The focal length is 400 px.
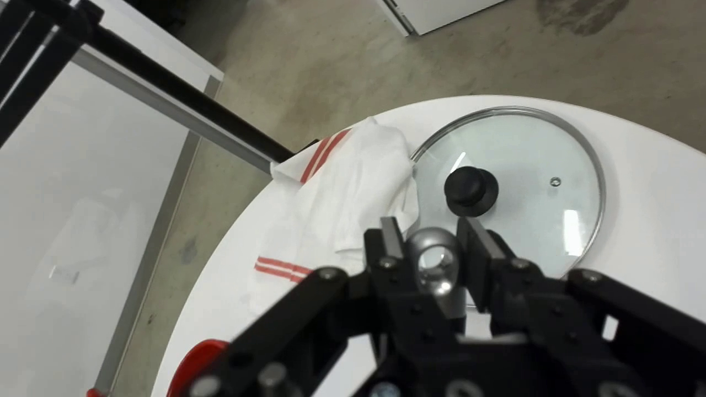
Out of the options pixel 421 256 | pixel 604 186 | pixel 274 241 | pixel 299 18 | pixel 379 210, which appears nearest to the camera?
pixel 421 256

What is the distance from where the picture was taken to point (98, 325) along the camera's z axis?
241.3 centimetres

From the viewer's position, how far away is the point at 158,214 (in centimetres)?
280.7

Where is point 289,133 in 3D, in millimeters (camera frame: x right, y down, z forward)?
(-362, -371, 2318)

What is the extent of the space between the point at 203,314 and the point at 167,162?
2.45m

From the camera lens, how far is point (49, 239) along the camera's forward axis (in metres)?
2.25

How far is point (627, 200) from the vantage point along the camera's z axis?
0.39 meters

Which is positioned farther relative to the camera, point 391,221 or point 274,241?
point 274,241

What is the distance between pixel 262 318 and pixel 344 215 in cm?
41.6

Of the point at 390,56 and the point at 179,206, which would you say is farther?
the point at 179,206

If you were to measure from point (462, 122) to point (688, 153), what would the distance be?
0.24m

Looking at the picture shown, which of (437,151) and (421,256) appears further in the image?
(437,151)

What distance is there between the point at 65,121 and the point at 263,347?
9.399 ft

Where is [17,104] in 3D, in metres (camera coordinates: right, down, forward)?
(-0.438, -0.123, 0.531)

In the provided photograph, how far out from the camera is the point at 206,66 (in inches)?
128.43

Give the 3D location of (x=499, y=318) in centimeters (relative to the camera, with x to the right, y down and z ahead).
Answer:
(4.7, 3.8, 12.9)

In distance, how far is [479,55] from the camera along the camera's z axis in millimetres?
1630

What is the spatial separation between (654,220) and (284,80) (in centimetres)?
247.5

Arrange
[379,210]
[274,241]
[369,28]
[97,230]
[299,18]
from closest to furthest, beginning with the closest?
[379,210] < [274,241] < [369,28] < [97,230] < [299,18]

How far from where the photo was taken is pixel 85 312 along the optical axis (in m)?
2.37

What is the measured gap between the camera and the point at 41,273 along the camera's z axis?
2.21 metres

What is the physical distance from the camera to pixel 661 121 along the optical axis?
1.11 meters

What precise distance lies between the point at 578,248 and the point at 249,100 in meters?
2.71
